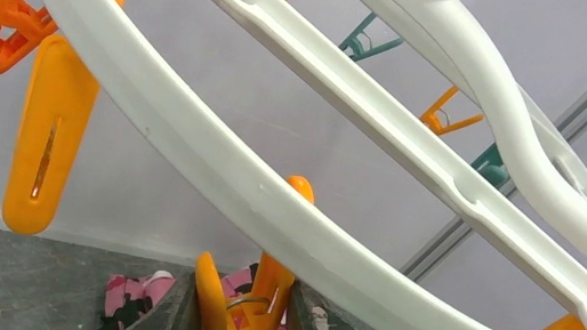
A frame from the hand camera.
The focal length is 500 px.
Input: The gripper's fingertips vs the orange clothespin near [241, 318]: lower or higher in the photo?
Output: higher
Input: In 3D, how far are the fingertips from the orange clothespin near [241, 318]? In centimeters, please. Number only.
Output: 1.8
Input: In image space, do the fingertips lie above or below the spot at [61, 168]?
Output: below
